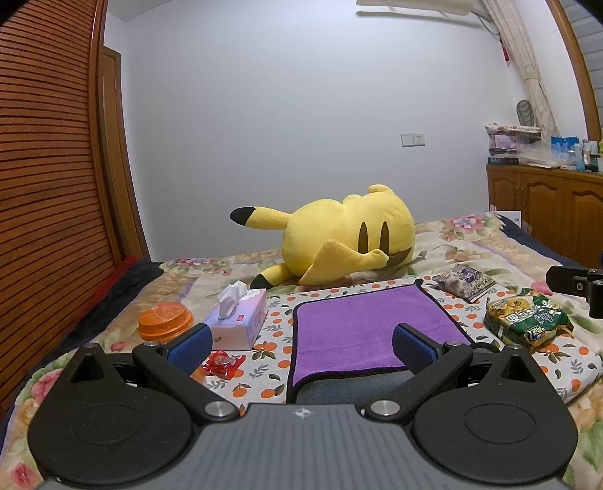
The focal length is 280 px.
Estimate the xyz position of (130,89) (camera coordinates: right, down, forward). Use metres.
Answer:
(-1.317, -1.300, 1.528)

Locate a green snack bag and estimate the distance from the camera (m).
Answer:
[528,320], 0.335 m

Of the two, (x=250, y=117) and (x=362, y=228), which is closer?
(x=362, y=228)

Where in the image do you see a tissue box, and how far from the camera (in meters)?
(241,320), 0.476 meters

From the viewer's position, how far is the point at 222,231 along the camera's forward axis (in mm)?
1867

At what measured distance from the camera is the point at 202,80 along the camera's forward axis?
1.54m

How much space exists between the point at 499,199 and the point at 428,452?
7.027 ft

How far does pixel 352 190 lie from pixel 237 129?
2.830 ft

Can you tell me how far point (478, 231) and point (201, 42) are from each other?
82.10 inches

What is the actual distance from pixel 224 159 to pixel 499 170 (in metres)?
1.90

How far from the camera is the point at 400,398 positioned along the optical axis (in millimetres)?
64

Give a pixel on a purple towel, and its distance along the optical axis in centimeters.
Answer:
[361, 328], 49.8 centimeters

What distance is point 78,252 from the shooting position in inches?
25.62

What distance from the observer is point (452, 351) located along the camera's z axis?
88 mm

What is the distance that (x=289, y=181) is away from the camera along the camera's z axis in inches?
69.50

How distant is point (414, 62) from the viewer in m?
1.49

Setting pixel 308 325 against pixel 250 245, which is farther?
pixel 250 245

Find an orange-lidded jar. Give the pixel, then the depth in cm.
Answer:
(163, 320), 33.0 cm

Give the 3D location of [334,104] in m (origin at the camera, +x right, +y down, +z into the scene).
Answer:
(0.195, -1.012, 1.610)

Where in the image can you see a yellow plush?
[339,237]

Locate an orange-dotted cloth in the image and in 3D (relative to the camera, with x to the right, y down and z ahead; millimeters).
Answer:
(277, 328), at (-54, 134, 549)

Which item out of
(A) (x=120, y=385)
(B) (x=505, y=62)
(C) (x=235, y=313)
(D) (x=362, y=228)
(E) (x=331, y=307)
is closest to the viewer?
(A) (x=120, y=385)

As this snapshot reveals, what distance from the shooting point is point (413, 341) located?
0.380 feet
